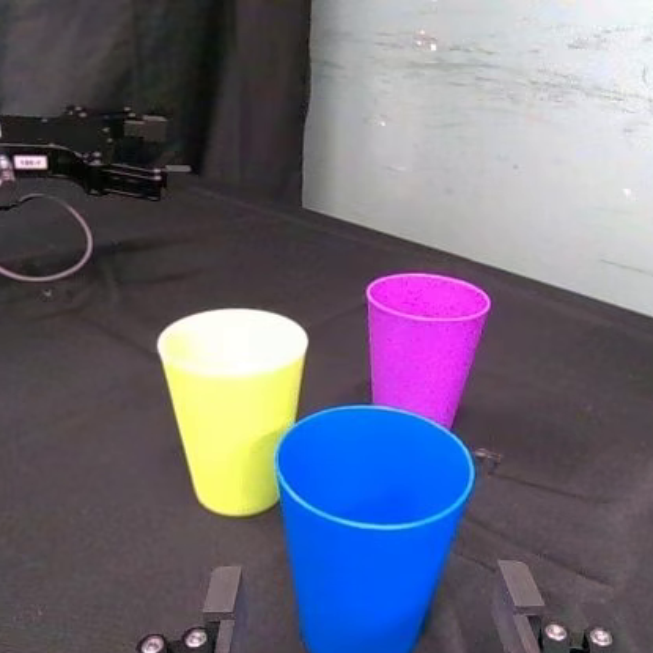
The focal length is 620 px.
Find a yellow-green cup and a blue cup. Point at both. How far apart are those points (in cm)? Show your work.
Yellow-green cup: at (206, 354), depth ~ 29.1 cm
Blue cup: at (375, 479), depth ~ 23.7 cm
Gap across the image ~ 9.0 cm
Depth gap = 29.1 - 23.7 = 5.4 cm
Distance = sqrt(gap across the image**2 + depth gap**2) = sqrt(9.0**2 + 5.4**2) = 10.5 cm
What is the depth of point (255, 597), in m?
0.251
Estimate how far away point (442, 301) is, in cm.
35.0
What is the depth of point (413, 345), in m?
0.303
